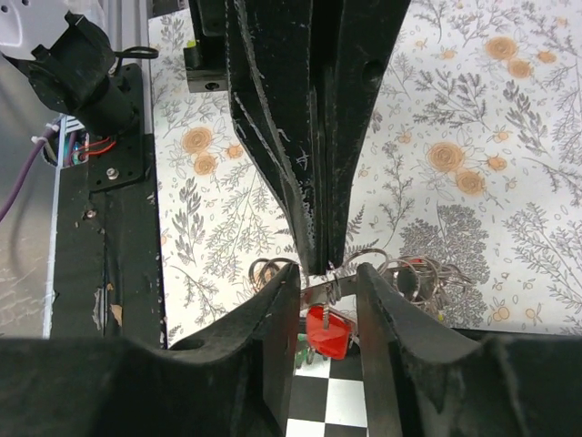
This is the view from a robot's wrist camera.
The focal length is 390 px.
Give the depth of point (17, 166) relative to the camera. It's 547mm away.
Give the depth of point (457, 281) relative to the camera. It's 370mm away.
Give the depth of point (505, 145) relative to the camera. It's 420mm away.
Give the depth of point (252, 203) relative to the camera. It's 453mm away.
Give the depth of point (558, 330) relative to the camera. It's 333mm away.
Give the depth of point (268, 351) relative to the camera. It's 81mm away.
